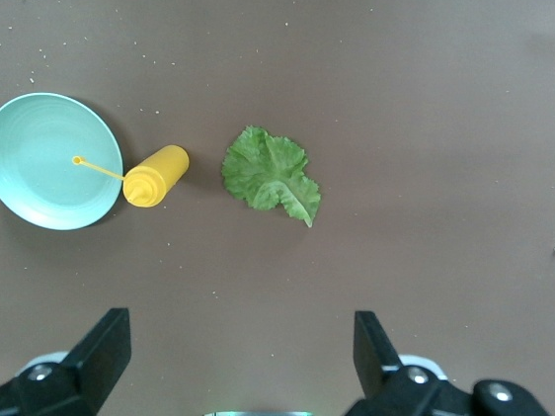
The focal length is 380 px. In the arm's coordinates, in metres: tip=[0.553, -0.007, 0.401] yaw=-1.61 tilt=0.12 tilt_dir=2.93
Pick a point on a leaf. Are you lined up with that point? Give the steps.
Leaf: pixel (263, 164)
Spot straight below the gripper: (266, 158)
Error right in the picture ~ -0.005 m
Error up in the picture ~ -0.009 m
Picture right, in the arm's axes = (cos(yaw), sin(yaw)) = (cos(-1.61), sin(-1.61)) = (-0.039, -0.999)
Picture up, in the arm's axes = (-sin(yaw), cos(yaw)) = (0.999, -0.039)
Move = error right * picture right + error up * picture up = -0.005 * (-0.039, -0.999) + (-0.009) * (0.999, -0.039) = (-0.009, 0.005) m
New position = tip + move = (0.553, -0.007) + (-0.009, 0.005) = (0.544, -0.002) m
Length of the move = sqrt((-0.009)**2 + 0.005**2) = 0.010 m
Lined up (within 0.02 m)? 0.010 < 0.02, so yes
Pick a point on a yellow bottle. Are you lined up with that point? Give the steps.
Yellow bottle: pixel (148, 181)
Spot straight below the gripper: (266, 158)
Error right in the picture ~ -0.124 m
Error up in the picture ~ 0.001 m
Picture right, in the arm's axes = (cos(yaw), sin(yaw)) = (cos(-1.61), sin(-1.61)) = (-0.039, -0.999)
Picture up, in the arm's axes = (-sin(yaw), cos(yaw)) = (0.999, -0.039)
Move = error right * picture right + error up * picture up = -0.124 * (-0.039, -0.999) + 0.001 * (0.999, -0.039) = (0.006, 0.124) m
New position = tip + move = (0.553, -0.007) + (0.006, 0.124) = (0.559, 0.117) m
Length of the move = sqrt(0.006**2 + 0.124**2) = 0.124 m
Lined up (within 0.02 m)? 0.124 >= 0.02, so no
